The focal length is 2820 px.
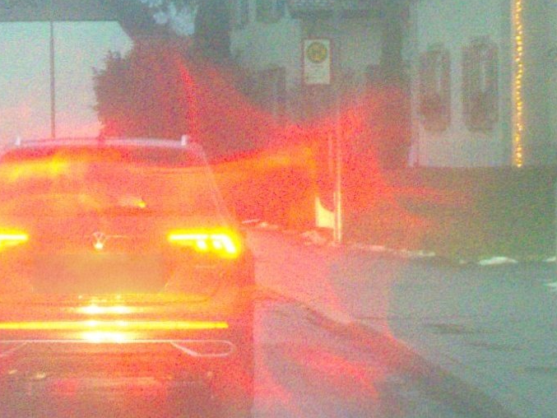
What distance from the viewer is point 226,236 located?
15571 millimetres

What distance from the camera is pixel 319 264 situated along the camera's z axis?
15476 mm

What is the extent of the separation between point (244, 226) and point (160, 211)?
1.54 ft

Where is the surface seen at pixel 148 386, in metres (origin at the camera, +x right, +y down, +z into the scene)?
(-0.71, 0.97, 15.45)

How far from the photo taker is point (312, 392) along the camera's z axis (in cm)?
1556

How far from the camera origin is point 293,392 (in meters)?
15.4

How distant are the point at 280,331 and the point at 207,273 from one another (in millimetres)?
510

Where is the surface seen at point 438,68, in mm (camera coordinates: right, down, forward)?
(3399, -2957, 59961)

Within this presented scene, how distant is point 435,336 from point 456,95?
36.1 m

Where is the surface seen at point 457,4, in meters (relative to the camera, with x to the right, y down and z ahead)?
(3.72, -4.24, 58.90)

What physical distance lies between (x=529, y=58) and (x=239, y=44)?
937 inches

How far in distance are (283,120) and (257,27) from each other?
6.87 meters

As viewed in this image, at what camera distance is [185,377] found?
608 inches

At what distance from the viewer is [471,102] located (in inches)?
2235

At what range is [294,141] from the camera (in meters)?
68.6

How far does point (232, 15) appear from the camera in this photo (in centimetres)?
7514

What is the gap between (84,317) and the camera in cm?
1547
